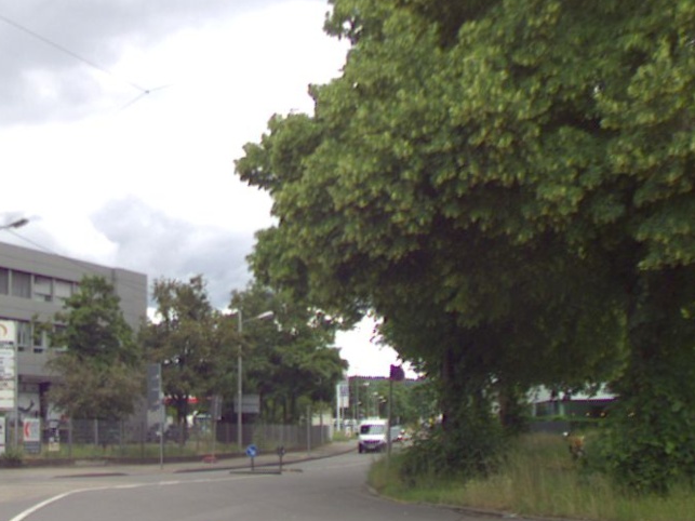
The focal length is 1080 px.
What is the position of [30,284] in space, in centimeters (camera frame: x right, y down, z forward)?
(-2043, 136, 6837)

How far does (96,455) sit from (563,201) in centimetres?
3135

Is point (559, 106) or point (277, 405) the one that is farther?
point (277, 405)

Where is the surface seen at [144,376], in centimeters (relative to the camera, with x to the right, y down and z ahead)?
(-943, 526, 5019)

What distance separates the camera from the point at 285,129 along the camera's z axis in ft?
88.3

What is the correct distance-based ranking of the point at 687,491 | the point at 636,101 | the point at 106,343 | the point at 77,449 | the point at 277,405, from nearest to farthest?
the point at 636,101 → the point at 687,491 → the point at 77,449 → the point at 106,343 → the point at 277,405

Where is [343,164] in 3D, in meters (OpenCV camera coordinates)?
(-0.12, -1.45, 17.72)

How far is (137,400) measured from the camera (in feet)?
158

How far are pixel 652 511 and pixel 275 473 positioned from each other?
26982 mm

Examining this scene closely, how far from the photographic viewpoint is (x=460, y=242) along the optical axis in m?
21.1

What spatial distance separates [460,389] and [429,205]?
1212 centimetres

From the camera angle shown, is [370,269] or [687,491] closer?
[687,491]

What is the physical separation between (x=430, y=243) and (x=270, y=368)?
56.9 metres

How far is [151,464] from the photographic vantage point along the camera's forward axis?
1952 inches

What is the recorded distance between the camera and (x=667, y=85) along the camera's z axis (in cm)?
1609

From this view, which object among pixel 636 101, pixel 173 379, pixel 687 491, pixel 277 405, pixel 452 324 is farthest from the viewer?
pixel 277 405

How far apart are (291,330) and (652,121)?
6269 centimetres

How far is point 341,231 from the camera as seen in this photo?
62.8 ft

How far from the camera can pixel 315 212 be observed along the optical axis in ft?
64.1

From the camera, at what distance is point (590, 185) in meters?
17.7

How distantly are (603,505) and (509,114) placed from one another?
19.7ft

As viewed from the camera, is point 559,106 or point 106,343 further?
point 106,343

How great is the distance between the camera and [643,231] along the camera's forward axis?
1805 centimetres
